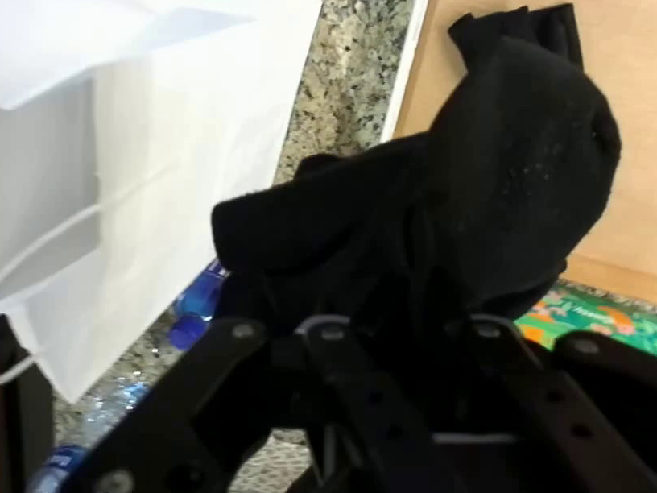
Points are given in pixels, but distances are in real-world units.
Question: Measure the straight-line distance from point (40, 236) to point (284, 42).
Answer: 24.9 cm

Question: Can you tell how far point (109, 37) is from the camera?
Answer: 36.2 cm

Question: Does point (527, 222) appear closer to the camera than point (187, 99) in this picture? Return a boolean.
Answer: true

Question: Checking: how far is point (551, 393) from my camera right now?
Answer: 10.0 cm

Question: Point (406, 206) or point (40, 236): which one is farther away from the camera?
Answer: point (40, 236)

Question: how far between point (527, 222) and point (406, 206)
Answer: 2.9 cm

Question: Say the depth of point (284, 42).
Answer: 49.5 cm

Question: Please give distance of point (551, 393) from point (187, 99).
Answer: 30.6 cm

